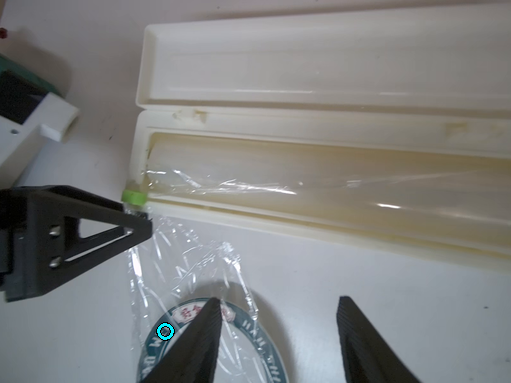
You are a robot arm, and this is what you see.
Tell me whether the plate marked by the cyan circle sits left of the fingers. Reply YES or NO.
YES.

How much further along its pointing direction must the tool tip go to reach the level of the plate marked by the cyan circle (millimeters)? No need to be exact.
95

